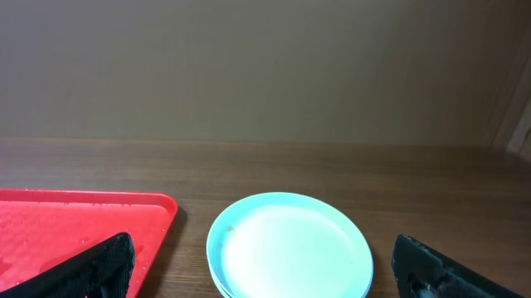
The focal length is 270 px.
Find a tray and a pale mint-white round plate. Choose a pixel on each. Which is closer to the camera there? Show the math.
Tray: pixel (56, 222), depth ≈ 37.1 cm
Pale mint-white round plate: pixel (288, 251), depth ≈ 32.4 cm
Depths: 32.4 < 37.1
Closer: pale mint-white round plate
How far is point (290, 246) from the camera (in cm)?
33.0
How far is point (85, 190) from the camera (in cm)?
44.7
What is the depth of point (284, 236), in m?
0.34
